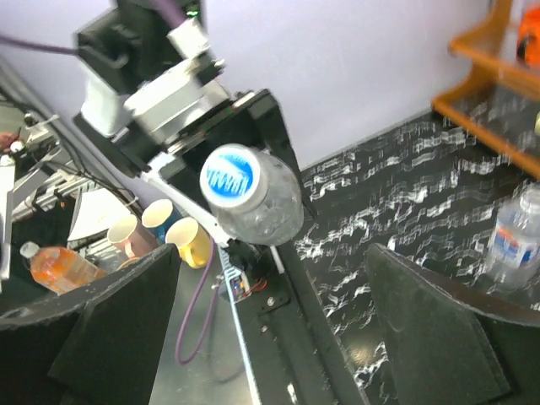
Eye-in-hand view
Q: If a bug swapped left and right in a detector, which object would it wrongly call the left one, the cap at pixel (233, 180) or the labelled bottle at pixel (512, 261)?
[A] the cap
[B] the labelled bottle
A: [B]
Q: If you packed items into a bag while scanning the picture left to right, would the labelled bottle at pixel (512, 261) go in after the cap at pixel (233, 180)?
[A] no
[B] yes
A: [B]
